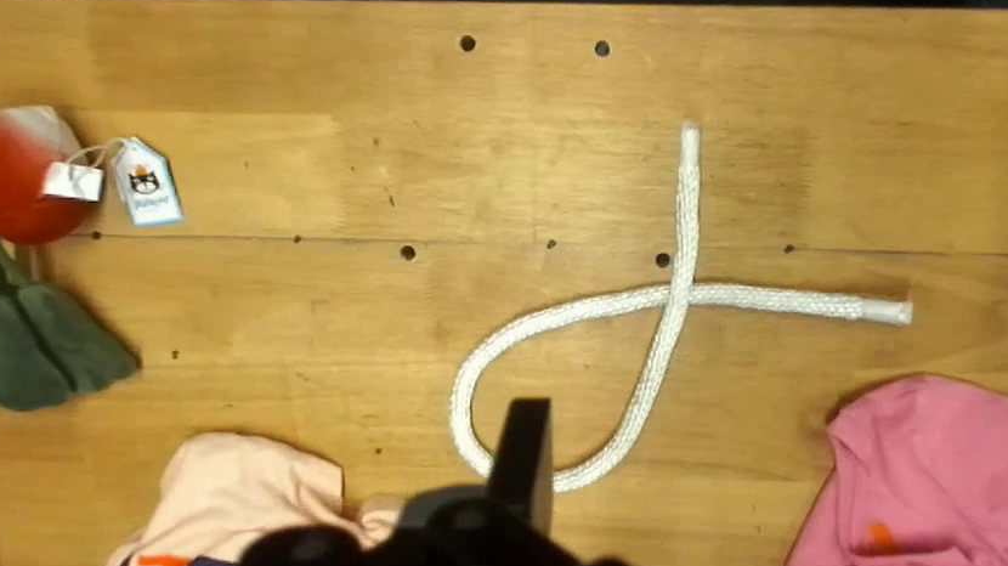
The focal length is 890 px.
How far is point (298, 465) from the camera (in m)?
0.581
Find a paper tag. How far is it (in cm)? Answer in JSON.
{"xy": [143, 182], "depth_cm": 55.9}
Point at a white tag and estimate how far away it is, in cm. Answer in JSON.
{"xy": [73, 179], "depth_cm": 50.9}
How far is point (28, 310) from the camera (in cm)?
55.0
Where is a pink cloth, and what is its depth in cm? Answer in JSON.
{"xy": [921, 537], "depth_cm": 58.3}
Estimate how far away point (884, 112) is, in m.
0.535
